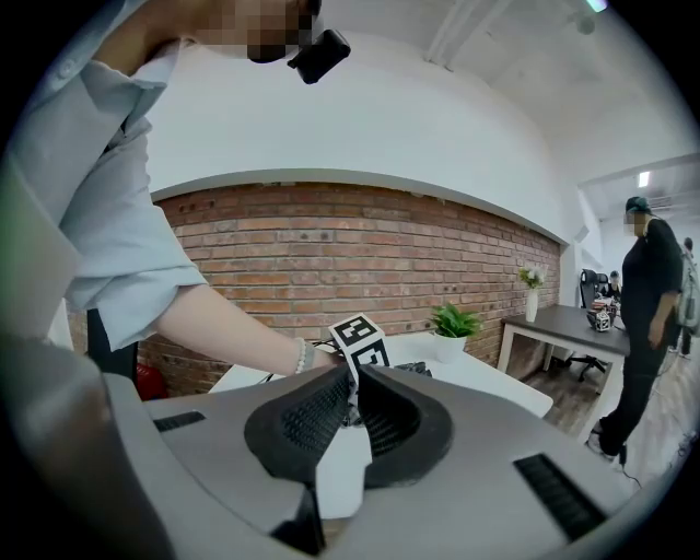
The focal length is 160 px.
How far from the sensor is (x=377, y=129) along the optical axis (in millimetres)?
619

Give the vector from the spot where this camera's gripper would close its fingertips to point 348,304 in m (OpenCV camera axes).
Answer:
(-0.007, 0.054, 0.644)

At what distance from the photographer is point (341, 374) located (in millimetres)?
90

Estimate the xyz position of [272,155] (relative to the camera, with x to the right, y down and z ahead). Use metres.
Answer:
(-0.327, -0.523, 0.554)

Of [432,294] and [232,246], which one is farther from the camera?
[432,294]

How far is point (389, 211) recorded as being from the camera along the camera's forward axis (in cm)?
76.9

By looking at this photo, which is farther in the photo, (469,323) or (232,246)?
(232,246)

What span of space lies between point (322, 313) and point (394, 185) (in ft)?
2.253

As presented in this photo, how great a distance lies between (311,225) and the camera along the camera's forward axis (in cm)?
71.6

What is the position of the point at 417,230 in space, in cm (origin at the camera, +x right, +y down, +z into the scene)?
(33.7, -26.1, 79.3)

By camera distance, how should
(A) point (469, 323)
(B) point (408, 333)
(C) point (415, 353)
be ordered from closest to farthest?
(A) point (469, 323) < (C) point (415, 353) < (B) point (408, 333)

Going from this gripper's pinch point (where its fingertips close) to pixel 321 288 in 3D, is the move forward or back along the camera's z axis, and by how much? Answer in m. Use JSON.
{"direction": "forward", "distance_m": 0.624}

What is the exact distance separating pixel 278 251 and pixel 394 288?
565 millimetres

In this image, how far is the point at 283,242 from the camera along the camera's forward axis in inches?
27.55

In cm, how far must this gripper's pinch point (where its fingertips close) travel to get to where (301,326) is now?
67.3

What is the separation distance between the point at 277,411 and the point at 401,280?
78.8cm

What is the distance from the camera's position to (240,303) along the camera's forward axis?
67.8 cm

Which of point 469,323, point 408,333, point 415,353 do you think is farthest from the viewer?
point 408,333

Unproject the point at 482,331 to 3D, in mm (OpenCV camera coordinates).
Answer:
(859, 331, 889)

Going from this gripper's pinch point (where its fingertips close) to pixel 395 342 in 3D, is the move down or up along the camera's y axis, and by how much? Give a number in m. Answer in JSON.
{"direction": "down", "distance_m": 0.234}

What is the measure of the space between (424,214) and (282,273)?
0.770m

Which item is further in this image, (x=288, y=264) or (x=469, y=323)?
(x=288, y=264)

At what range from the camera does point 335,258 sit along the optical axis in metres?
0.736

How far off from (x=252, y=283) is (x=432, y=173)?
0.987 metres

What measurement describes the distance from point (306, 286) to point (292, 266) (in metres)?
0.109

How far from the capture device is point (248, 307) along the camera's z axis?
0.685 meters

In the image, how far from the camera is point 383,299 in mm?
774
